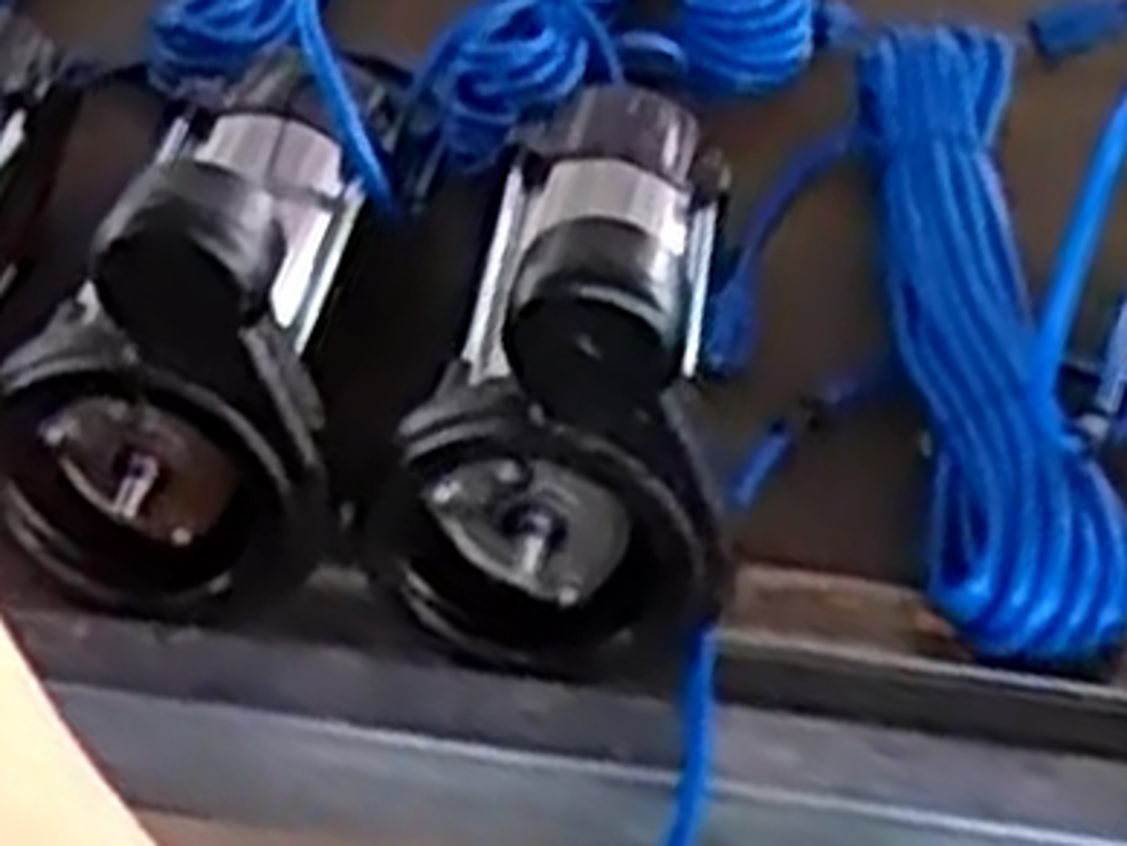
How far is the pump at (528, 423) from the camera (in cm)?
83.0
